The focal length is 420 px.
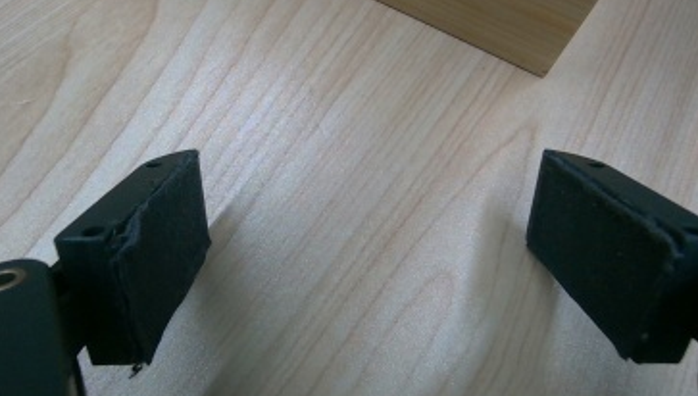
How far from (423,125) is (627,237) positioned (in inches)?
2.42

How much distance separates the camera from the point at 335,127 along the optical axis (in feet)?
0.371

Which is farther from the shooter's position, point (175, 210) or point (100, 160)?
point (100, 160)

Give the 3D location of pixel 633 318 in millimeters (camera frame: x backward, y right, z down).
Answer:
(-63, 42, 18)

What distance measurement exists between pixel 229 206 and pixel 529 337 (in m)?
0.076

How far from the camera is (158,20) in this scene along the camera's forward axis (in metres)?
0.127

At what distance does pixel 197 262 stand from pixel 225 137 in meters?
0.038

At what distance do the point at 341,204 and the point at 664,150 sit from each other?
3.47 inches

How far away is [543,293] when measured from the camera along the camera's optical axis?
0.097 meters

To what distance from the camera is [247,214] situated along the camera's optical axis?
0.337ft

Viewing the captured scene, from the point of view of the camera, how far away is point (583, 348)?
9.3cm

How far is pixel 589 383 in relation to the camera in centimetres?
9.0

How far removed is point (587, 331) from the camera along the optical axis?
9.4 centimetres

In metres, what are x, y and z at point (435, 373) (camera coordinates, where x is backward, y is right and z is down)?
(-0.090, 0.018, 0.037)

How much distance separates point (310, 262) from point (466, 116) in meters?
0.059

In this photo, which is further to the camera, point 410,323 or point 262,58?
point 262,58

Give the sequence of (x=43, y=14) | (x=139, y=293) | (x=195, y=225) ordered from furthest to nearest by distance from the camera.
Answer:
1. (x=43, y=14)
2. (x=195, y=225)
3. (x=139, y=293)

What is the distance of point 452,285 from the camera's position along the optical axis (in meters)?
0.098

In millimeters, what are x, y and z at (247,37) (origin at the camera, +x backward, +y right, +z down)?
(-125, -31, -49)

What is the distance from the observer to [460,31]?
123mm

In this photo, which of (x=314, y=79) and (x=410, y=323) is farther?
(x=314, y=79)

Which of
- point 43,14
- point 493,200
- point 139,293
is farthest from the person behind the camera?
point 43,14
